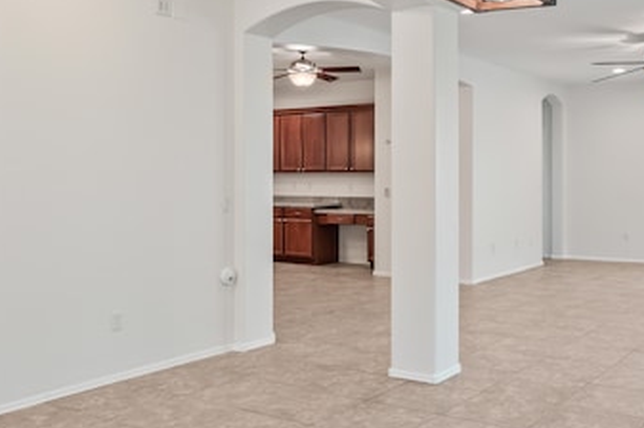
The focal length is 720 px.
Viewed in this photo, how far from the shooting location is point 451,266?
4595mm

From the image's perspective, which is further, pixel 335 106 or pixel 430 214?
pixel 335 106

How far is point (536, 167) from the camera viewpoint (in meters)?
9.84

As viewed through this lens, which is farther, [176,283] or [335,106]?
[335,106]

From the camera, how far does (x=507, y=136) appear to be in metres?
9.09

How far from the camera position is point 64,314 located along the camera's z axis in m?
4.54

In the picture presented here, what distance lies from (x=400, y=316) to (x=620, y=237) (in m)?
6.84

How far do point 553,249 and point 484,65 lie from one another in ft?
12.1

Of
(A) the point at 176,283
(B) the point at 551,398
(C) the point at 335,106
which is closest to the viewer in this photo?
(B) the point at 551,398

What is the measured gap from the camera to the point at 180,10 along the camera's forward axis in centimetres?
507

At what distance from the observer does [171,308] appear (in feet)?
16.9

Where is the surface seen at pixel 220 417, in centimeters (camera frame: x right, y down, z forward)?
(-52, 109, 403)

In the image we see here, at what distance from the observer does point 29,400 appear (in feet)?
14.4

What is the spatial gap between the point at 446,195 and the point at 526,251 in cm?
553

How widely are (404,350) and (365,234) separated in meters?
5.82

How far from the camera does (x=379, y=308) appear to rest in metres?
7.00

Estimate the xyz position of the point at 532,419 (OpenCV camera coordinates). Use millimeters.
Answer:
(1112, 1085, 3753)

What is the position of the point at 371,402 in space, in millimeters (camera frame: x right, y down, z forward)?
(293, 1067, 4156)

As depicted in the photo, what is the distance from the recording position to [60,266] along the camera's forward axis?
4.51 m

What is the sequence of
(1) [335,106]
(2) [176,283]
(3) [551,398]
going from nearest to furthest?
(3) [551,398]
(2) [176,283]
(1) [335,106]

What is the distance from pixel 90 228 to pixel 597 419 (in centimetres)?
316

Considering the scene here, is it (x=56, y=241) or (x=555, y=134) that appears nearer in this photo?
(x=56, y=241)

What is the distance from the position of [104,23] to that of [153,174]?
101cm
